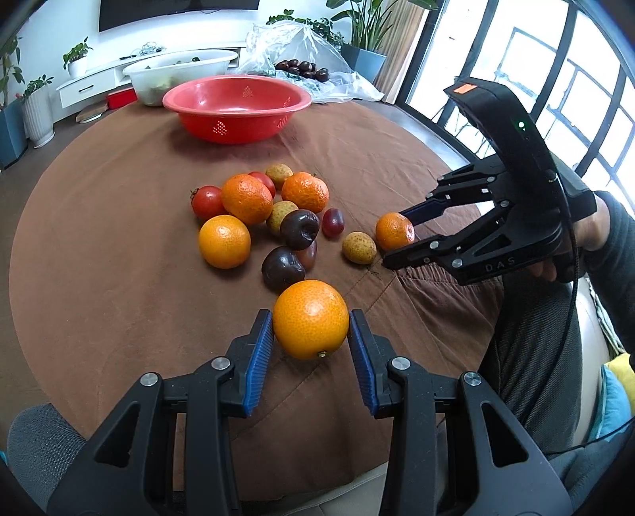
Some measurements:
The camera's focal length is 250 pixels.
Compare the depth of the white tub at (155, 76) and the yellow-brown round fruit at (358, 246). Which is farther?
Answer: white tub
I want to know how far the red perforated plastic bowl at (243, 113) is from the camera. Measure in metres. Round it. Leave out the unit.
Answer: 0.21
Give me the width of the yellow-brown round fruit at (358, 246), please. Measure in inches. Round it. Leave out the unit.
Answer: 1
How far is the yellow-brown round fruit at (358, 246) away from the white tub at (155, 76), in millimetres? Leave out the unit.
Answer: 412
